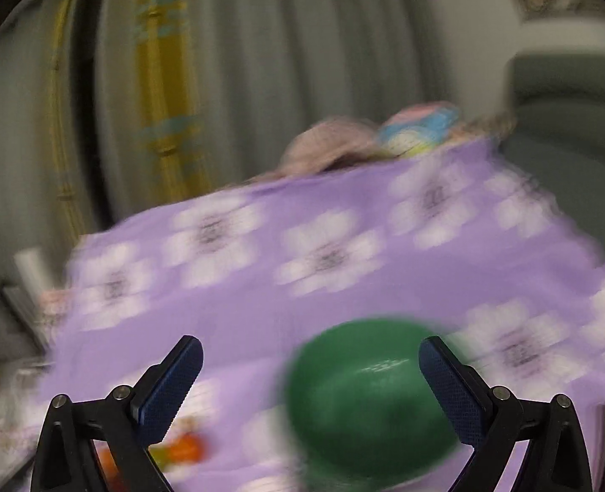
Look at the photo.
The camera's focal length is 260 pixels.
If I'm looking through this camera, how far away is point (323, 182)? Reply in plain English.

The distance between the lens and point (323, 182) is 61.4cm.

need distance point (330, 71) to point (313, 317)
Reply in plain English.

The 3D distance between point (330, 71) and point (313, 317) comes to 104.8cm.

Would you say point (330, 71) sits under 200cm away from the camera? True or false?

true

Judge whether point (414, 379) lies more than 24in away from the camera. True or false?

false

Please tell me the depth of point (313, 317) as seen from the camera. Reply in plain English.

The distance between the lens and point (313, 317) is 43.0cm.

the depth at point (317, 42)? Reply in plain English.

Point (317, 42) has a depth from the camera of 89.5cm.

